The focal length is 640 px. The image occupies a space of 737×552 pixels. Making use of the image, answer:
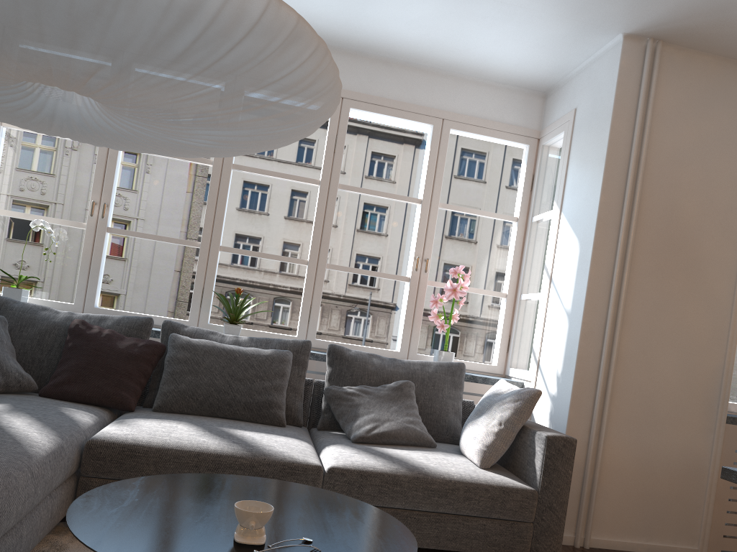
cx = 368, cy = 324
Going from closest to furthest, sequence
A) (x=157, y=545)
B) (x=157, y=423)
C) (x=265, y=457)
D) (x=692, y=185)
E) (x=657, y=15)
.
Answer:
1. (x=157, y=545)
2. (x=265, y=457)
3. (x=157, y=423)
4. (x=657, y=15)
5. (x=692, y=185)

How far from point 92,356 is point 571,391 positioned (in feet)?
8.16

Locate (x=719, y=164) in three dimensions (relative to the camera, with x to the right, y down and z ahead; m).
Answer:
(1.97, -0.90, 3.57)

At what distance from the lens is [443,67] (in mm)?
4209

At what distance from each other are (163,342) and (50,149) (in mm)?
62027

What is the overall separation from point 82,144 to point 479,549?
206ft

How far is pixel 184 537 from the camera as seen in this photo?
1396 millimetres

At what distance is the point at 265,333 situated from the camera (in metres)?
4.09

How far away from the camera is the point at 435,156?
4269mm

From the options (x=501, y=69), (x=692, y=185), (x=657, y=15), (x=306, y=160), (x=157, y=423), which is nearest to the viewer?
(x=157, y=423)

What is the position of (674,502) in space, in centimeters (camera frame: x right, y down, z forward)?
(171, 100, 355)

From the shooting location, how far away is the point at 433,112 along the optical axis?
14.0 ft

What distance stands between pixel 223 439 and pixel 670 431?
2440 mm

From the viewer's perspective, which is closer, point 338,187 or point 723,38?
point 723,38

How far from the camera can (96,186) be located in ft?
12.8

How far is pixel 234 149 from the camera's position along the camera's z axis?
193 cm

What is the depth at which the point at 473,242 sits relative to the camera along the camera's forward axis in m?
53.9

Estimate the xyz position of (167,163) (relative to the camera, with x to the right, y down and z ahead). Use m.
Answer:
(-18.23, -14.55, 57.68)

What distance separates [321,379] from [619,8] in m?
2.56

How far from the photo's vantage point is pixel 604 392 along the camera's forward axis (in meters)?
3.47

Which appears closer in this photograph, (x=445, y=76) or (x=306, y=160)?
(x=445, y=76)

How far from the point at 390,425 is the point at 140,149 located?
5.83 feet

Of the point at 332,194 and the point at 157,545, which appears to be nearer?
the point at 157,545
